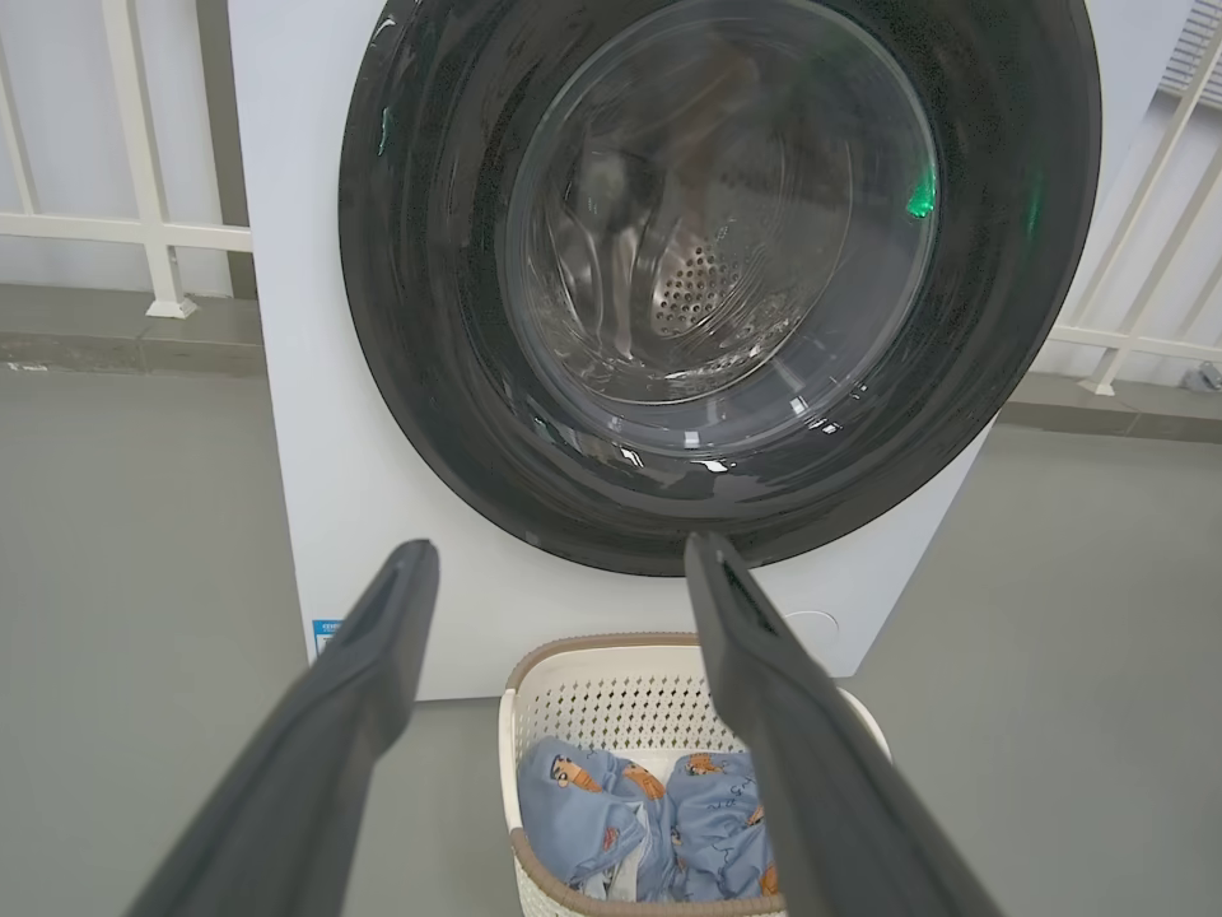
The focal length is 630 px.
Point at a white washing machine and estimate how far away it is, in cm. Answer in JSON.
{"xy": [668, 233], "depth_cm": 44.3}
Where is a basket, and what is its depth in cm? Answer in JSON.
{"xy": [607, 692], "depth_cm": 56.3}
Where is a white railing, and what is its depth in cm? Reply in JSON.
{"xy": [149, 231], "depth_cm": 104.8}
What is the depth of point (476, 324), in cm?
40.0
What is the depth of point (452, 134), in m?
0.332
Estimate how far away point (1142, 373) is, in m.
1.536
